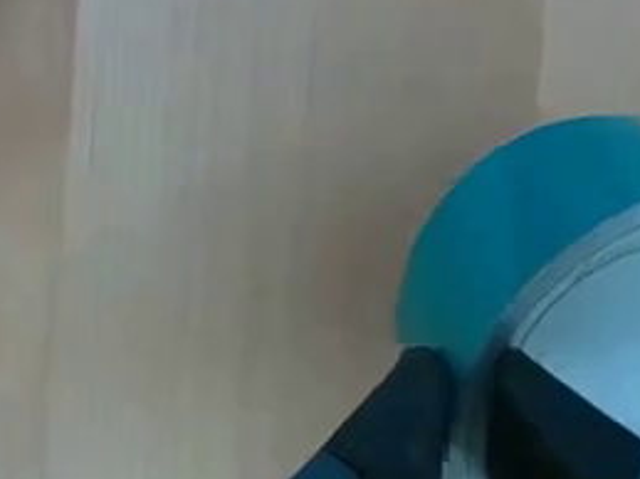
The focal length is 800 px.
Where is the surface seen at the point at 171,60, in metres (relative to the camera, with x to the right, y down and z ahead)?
(-0.029, -0.036, 0.162)

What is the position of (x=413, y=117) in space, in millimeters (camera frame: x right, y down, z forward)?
(20, -25, 164)

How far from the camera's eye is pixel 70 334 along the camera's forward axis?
6.42 inches

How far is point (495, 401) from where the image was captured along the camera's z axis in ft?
0.299

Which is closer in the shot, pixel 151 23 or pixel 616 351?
pixel 616 351

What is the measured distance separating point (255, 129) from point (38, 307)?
56mm

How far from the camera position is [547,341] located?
11.8 centimetres

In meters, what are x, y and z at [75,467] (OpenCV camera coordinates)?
(-0.048, 0.046, 0.164)

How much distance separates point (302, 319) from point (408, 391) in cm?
7.7

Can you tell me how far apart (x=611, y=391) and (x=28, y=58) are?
0.410ft

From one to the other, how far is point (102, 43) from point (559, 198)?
9.9 centimetres

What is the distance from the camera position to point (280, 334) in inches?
6.46

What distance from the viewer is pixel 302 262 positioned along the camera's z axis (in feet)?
0.538

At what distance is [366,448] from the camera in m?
0.074

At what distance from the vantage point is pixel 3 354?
163mm

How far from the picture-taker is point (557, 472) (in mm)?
70

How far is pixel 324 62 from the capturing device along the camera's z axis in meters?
0.163

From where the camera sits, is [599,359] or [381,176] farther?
[381,176]

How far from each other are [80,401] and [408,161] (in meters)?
0.082

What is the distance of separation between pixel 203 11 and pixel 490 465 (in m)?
0.109
